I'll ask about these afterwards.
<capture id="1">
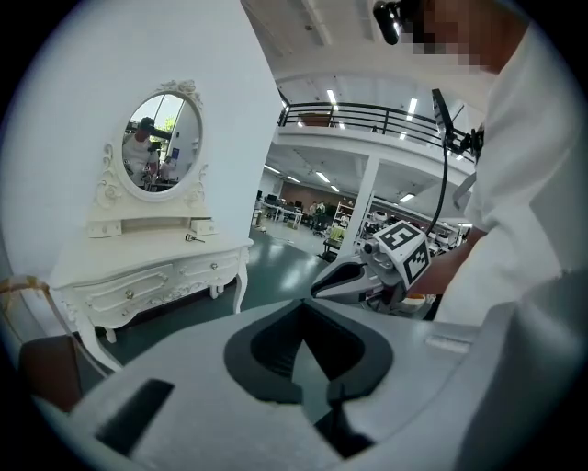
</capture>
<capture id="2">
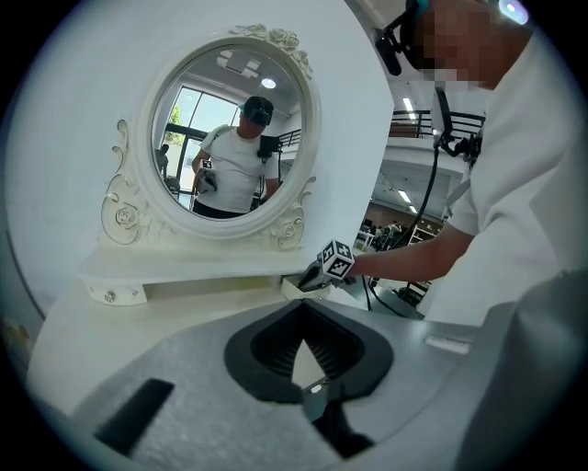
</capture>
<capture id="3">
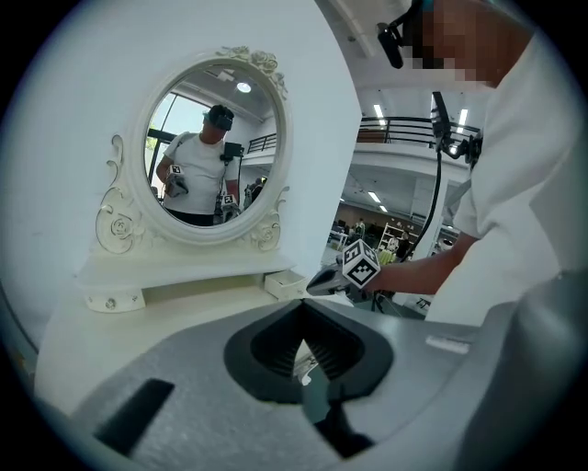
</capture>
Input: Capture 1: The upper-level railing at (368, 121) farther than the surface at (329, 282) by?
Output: 2.54 m
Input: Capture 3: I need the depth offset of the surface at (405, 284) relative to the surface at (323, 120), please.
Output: -0.41 m
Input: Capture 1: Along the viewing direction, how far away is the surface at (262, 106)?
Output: 1.07 m
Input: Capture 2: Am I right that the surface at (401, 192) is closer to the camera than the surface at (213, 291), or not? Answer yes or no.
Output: no
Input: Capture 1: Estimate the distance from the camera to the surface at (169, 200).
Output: 0.68 m
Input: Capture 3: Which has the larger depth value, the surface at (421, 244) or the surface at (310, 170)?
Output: the surface at (421, 244)
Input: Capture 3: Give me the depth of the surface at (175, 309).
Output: 0.29 m
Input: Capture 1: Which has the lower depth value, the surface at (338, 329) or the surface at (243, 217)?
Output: the surface at (338, 329)
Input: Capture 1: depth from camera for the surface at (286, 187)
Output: 5.74 m
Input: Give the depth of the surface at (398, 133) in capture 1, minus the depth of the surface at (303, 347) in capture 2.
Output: 2.31 m
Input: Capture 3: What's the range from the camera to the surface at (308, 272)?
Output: 1.11 m
